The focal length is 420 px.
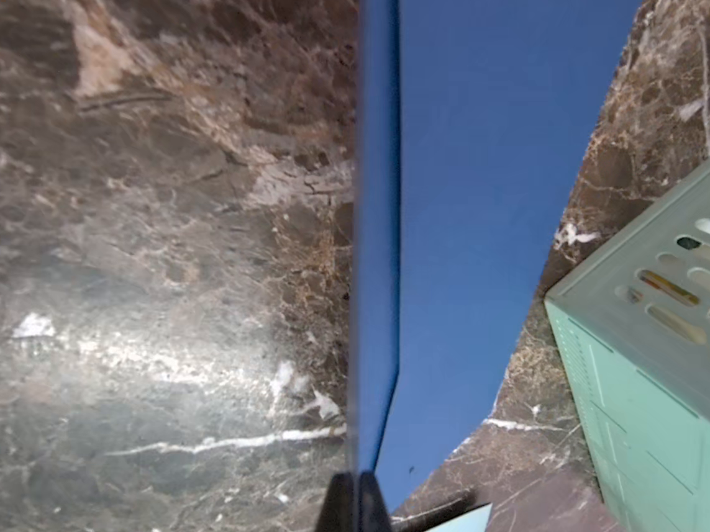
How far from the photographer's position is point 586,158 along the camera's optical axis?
179mm

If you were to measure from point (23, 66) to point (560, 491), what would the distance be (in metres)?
0.41

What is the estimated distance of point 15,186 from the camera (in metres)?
0.10

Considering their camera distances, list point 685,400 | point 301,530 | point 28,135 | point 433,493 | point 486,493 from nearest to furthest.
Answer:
point 28,135, point 685,400, point 301,530, point 433,493, point 486,493

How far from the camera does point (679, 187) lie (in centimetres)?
21.0

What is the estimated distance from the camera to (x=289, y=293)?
152mm

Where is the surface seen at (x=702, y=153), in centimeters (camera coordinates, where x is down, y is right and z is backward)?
(-5.3, 17.6, -20.9)

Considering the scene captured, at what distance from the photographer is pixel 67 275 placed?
120 millimetres

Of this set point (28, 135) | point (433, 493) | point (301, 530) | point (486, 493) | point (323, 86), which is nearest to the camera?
point (28, 135)

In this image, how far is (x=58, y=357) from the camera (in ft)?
0.43

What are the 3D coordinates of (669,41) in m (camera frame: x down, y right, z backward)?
(-0.085, 0.127, -0.166)

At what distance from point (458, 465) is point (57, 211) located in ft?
0.80

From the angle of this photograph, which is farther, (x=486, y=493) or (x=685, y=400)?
(x=486, y=493)

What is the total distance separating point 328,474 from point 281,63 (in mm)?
179

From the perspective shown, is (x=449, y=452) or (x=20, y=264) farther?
(x=449, y=452)

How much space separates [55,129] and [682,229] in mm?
248

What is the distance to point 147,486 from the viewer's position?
17.0cm

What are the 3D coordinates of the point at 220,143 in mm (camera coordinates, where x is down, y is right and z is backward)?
(-33, -38, -119)

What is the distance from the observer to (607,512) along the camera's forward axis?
0.42m

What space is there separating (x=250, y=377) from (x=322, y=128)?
0.09 meters

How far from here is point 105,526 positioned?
171 mm

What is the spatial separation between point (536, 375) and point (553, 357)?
0.045ft
